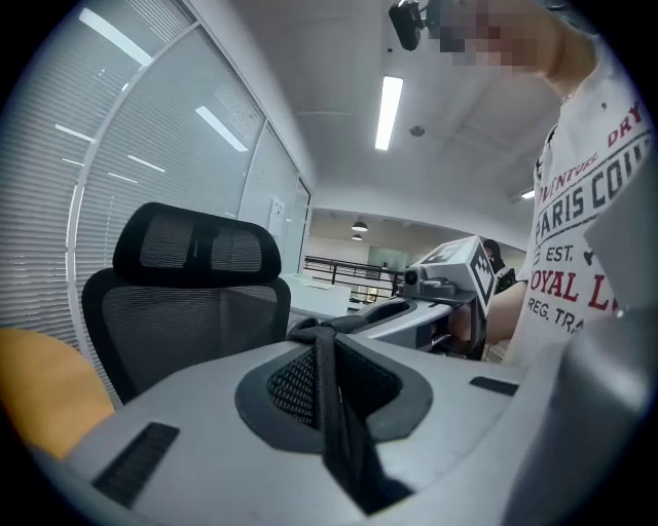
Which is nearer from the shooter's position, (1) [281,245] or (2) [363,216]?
(1) [281,245]

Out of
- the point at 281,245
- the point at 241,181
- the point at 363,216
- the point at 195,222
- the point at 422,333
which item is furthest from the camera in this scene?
the point at 363,216

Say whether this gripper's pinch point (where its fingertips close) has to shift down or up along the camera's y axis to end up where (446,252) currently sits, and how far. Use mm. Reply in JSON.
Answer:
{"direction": "up", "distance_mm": 64}

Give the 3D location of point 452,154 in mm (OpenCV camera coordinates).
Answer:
(2194, -1886, 1983)

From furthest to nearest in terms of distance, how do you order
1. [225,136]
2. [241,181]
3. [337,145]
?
[337,145], [241,181], [225,136]

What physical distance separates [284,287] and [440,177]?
3658 millimetres

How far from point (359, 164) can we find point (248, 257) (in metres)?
3.332

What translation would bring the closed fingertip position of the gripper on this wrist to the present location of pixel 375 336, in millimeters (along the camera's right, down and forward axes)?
(26, 1, -8)

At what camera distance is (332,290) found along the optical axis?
1499 mm

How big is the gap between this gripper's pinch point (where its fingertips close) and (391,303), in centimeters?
7.9

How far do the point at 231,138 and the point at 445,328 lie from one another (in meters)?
1.522

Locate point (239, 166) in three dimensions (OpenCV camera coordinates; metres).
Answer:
(-0.735, -0.771, 1.053)

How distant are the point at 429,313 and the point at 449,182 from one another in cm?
388.9

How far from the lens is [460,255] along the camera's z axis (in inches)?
5.22

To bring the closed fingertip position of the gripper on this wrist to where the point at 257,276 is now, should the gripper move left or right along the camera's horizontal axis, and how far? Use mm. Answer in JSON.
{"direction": "left", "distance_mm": 190}

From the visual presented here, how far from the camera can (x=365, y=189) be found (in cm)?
300.2

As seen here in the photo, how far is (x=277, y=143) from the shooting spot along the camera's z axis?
1474 millimetres

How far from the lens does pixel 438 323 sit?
0.128 m

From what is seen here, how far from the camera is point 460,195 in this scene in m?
2.598

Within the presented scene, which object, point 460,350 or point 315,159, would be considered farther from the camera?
point 315,159

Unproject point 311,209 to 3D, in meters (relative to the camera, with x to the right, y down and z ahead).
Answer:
(-0.381, -1.106, 3.199)

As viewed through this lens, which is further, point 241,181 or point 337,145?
point 337,145

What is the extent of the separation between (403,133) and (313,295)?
2773mm

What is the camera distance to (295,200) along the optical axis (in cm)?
245.1

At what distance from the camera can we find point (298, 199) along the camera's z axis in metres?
2.554

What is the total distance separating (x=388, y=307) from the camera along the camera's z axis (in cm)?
16.0

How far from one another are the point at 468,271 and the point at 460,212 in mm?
3861
